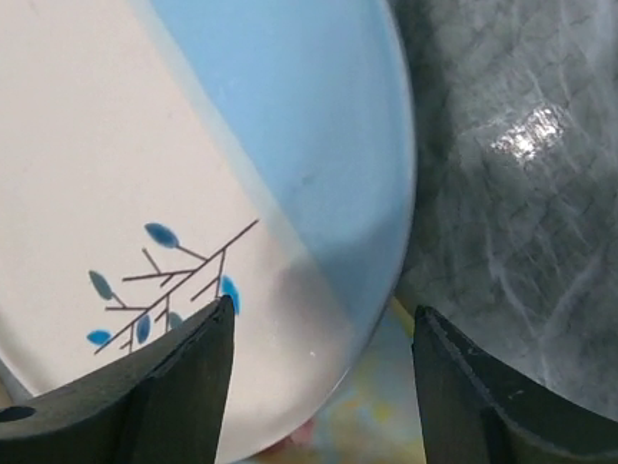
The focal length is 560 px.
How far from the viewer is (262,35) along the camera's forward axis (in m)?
0.17

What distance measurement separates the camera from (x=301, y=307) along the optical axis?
168 mm

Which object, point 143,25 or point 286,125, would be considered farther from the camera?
point 143,25

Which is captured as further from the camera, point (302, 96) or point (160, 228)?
point (160, 228)

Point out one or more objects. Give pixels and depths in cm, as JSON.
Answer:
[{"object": "cream-and-blue plate", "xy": [176, 119], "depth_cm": 18.6}]

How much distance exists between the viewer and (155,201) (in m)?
0.19

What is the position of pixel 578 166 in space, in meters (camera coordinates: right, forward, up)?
(0.070, 0.140, 0.017)

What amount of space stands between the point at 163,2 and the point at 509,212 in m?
0.13

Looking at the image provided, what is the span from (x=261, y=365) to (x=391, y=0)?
0.376 ft

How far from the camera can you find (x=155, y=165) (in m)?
0.19

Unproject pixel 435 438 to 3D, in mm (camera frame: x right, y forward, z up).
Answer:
(26, 110, -42)

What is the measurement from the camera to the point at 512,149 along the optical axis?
0.483ft

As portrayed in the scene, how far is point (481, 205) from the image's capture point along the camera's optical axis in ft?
0.51

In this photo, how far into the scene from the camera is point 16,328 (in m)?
0.24

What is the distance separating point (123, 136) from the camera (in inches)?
7.78

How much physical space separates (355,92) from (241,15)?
0.04 meters

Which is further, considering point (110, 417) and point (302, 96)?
point (302, 96)

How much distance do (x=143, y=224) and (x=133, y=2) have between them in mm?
74
